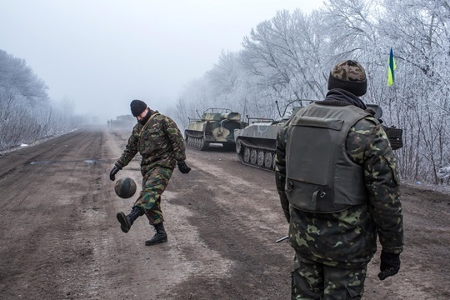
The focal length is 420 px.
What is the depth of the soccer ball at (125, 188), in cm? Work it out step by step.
Edge pixels: (114, 188), (136, 188)
Actual size ≈ 25.2 cm
Apparent size = 136 - 114 = 22 px
Distance from the camera = focal length * actual size / apparent size = 420 * 25.2 / 22 = 481.1 cm
